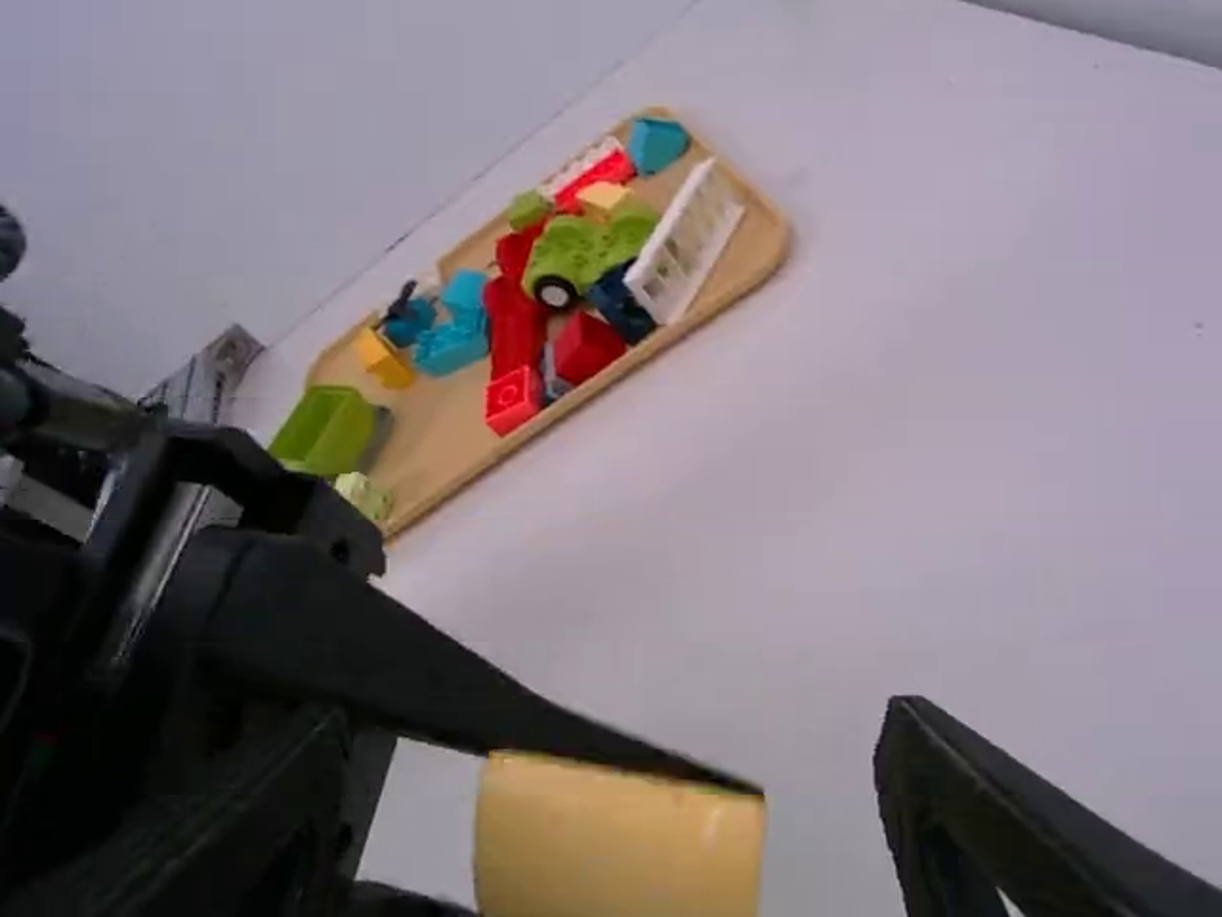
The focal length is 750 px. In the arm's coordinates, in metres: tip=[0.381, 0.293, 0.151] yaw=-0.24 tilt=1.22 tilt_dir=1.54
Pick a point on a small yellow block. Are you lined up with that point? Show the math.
Small yellow block: at (621, 841)
Spot straight below the gripper: (660, 768)
Error right in the picture ~ 0.002 m
Error up in the picture ~ -0.013 m
Picture right, in the arm's axes = (cos(yaw), sin(yaw)) = (cos(-0.24), sin(-0.24)) = (0.971, -0.238)
Picture up, in the arm's axes = (-sin(yaw), cos(yaw)) = (0.238, 0.971)
Move = error right * picture right + error up * picture up = 0.002 * (0.971, -0.238) + (-0.013) * (0.238, 0.971) = (-0.001, -0.013) m
New position = tip + move = (0.381, 0.293) + (-0.001, -0.013) = (0.380, 0.280) m
Length of the move = sqrt((-0.001)**2 + (-0.013)**2) = 0.013 m
Lined up (within 0.02 m)? 0.013 < 0.02, so yes
